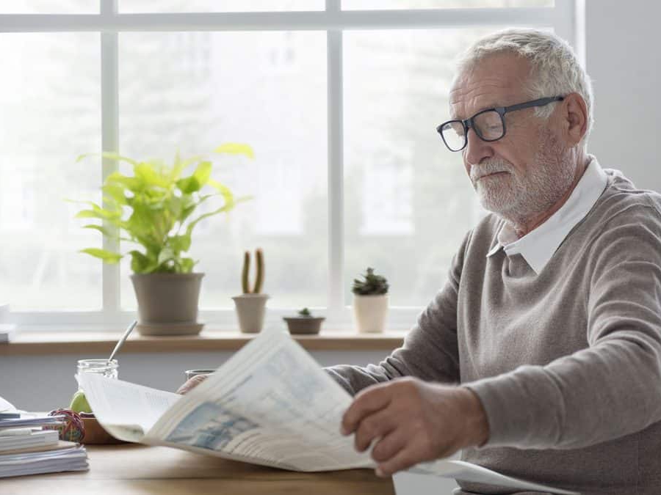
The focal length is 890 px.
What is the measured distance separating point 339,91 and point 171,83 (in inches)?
21.7

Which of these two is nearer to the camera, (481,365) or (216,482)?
(216,482)

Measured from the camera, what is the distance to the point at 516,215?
1.60 meters

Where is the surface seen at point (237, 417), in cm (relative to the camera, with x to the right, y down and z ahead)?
(-10, 18, 92)

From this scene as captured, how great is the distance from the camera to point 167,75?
2883 millimetres

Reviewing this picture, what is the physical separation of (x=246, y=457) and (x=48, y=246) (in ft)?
6.48

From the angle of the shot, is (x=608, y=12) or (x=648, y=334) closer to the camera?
(x=648, y=334)

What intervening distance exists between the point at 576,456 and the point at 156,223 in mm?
1602

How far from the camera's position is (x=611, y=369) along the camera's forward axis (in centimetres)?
96

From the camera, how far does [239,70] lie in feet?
9.49

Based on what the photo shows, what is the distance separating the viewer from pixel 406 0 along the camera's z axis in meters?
2.85

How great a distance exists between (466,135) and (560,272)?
0.30 metres

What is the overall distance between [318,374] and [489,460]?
2.60ft

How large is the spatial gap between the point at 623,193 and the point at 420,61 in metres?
1.54

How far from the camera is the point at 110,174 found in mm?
2817

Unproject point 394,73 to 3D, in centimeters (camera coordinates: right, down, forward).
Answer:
(21, -57, 288)

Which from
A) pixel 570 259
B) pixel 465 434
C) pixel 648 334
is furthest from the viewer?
pixel 570 259

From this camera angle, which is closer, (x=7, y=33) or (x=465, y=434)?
(x=465, y=434)

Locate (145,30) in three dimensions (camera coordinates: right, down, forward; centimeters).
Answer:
(-59, -70, 283)

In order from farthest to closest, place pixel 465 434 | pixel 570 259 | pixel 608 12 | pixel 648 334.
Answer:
pixel 608 12
pixel 570 259
pixel 648 334
pixel 465 434

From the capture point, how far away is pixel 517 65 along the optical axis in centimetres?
151

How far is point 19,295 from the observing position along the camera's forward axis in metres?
2.88

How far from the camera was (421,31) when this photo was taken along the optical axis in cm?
289
